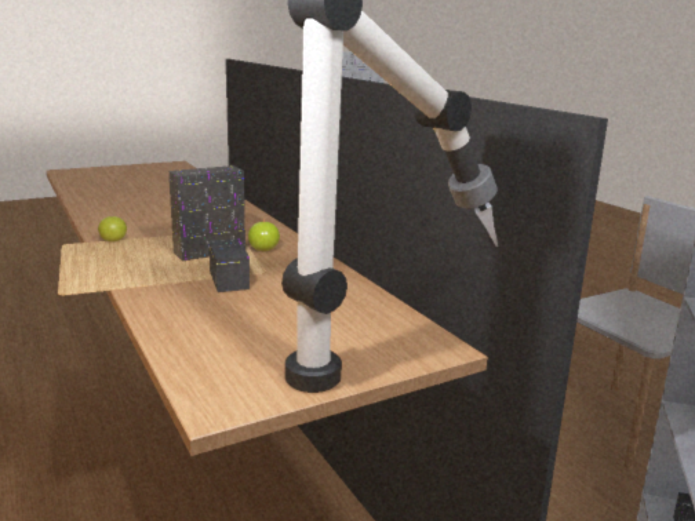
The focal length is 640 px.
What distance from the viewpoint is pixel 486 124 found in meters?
1.296

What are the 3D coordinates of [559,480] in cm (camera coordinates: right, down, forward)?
(71.7, 74.5, 218.9)

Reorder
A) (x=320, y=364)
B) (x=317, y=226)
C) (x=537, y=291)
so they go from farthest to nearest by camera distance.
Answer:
(x=537, y=291), (x=320, y=364), (x=317, y=226)

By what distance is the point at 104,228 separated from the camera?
5.211ft

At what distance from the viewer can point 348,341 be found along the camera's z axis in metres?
1.151

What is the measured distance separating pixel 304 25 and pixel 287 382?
1.725ft

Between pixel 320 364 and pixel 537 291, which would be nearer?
pixel 320 364

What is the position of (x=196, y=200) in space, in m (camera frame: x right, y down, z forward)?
(-0.346, -0.138, 1.477)

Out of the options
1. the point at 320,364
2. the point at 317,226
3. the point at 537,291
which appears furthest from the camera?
the point at 537,291

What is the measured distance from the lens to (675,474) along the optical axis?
1.659 meters

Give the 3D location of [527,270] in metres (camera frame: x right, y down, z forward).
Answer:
(0.352, 0.020, 1.254)

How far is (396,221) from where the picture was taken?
164.1 cm

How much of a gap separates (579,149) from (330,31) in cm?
51.3

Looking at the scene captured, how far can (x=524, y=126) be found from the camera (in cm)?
120.4

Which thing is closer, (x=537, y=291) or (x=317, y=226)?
(x=317, y=226)

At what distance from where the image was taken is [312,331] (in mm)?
968

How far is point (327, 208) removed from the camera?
0.911m

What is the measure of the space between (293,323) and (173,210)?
482 mm

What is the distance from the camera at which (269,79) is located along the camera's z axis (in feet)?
7.281

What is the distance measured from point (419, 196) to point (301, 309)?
2.168ft

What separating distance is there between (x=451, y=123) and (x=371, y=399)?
47.5 cm

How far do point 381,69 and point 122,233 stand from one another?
925 millimetres
